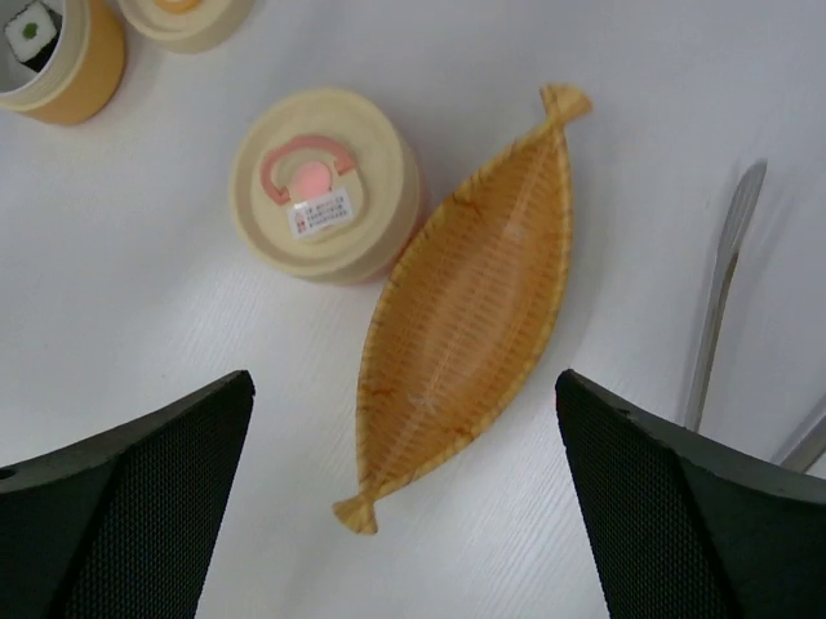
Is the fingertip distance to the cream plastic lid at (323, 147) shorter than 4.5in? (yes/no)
no
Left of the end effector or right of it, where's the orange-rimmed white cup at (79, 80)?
left
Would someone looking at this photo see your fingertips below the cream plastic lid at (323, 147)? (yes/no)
yes
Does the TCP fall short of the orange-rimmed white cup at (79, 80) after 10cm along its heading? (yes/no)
yes
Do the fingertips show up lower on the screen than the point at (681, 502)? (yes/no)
no
